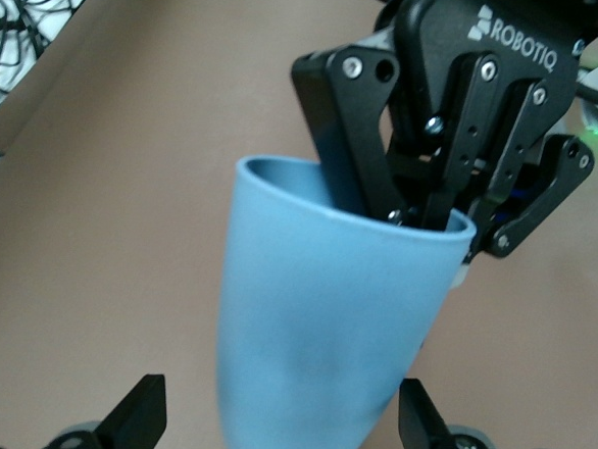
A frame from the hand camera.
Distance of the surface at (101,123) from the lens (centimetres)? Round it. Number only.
54
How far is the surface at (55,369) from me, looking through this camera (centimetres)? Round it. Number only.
39
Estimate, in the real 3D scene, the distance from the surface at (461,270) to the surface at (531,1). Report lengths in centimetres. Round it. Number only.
10
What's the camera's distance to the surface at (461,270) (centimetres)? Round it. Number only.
15
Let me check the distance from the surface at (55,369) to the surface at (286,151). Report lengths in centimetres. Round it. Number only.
38
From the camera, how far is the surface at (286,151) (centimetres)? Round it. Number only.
57
